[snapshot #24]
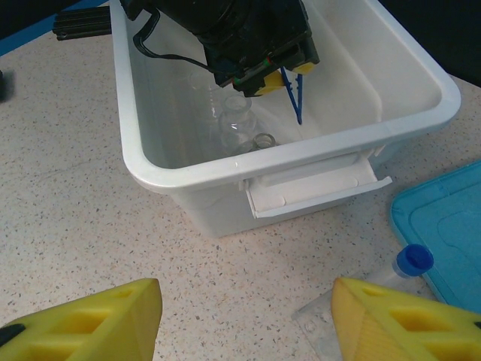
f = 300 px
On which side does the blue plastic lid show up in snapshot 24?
Right.
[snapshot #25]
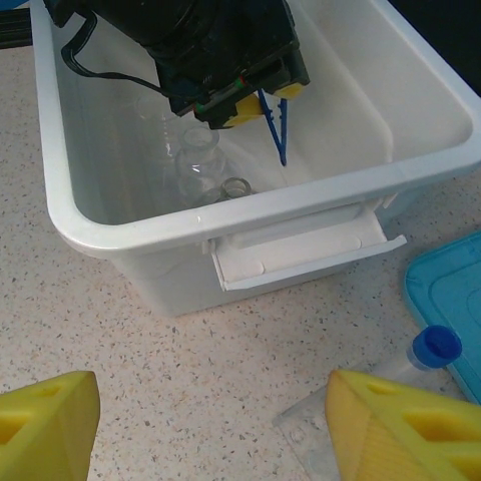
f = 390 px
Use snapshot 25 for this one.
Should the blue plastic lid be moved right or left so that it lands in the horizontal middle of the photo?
Left.
